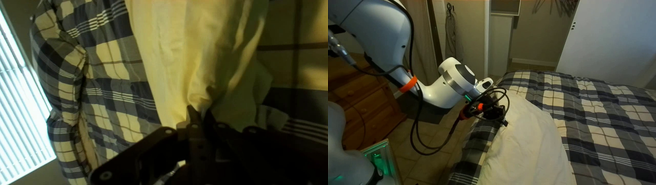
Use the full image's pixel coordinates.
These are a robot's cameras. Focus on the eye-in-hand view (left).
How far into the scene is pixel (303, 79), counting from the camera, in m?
Around 0.267 m.
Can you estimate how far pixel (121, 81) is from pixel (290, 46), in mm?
approx 534 mm
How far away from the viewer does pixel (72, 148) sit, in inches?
Looks like 54.3 in.
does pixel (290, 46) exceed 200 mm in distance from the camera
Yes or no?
Yes
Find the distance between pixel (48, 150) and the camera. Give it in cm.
184.0 cm or so.
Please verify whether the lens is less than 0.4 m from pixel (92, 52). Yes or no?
No
